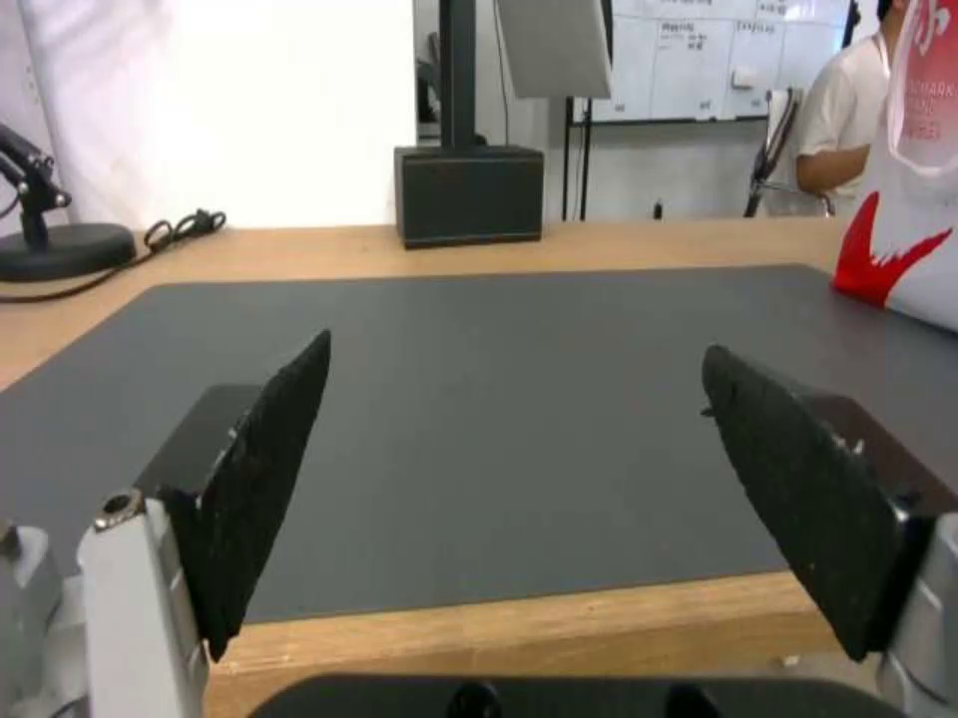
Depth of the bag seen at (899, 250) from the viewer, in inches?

17.9 inches.

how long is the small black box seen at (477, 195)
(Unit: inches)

8.1 inches.

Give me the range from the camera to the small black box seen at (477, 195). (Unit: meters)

0.669 meters.

